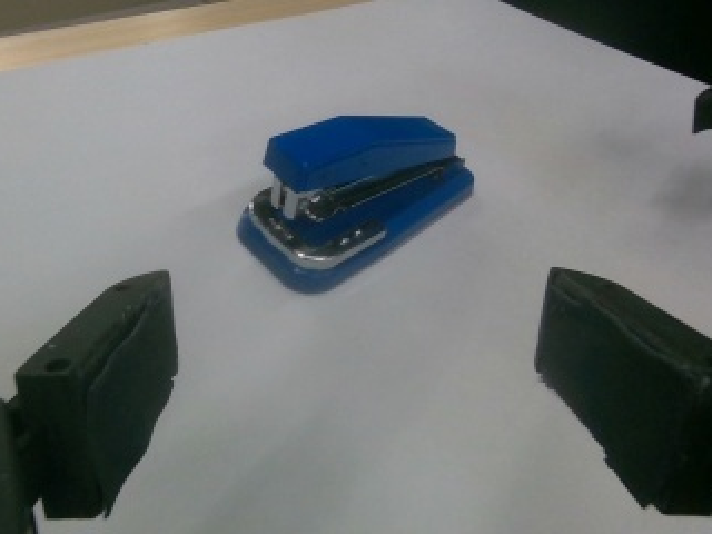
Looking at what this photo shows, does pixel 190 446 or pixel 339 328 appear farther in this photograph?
pixel 339 328

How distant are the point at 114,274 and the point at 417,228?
0.144 m

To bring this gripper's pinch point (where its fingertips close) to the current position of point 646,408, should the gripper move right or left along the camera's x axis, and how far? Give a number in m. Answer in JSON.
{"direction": "right", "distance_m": 0.044}

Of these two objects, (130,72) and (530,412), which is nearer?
(530,412)

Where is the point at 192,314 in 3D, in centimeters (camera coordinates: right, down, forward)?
(-6.7, 1.9, 19.1)

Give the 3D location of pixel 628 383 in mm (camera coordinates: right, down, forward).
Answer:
(41, 18, 77)

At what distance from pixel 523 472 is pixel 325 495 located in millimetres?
71

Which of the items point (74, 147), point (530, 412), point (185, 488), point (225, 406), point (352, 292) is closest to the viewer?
point (185, 488)

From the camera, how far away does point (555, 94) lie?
0.404 m

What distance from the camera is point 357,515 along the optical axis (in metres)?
0.152

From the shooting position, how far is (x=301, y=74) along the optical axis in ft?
1.162

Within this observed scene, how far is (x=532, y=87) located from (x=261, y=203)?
0.946 ft

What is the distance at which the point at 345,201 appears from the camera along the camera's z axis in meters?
0.217

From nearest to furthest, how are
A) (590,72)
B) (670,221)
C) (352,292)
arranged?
(352,292)
(670,221)
(590,72)

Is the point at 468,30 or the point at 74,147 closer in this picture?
the point at 74,147

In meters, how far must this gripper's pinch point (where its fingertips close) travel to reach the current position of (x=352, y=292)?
0.103

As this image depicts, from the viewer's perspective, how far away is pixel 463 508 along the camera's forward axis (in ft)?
0.528

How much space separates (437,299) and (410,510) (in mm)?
94

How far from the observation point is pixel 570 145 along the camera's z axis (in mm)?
349

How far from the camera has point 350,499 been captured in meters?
0.155

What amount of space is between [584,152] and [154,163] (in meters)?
0.281

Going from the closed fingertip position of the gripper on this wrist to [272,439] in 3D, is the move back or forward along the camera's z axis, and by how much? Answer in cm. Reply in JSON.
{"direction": "forward", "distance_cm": 4.9}

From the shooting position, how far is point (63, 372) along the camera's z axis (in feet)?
0.195

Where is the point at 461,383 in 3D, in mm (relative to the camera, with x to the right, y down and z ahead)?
(41, 46, 195)

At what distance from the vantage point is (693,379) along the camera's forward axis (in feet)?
0.221

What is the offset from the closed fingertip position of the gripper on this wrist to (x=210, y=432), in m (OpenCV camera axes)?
(-0.048, 0.049, 0.046)

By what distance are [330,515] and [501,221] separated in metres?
0.183
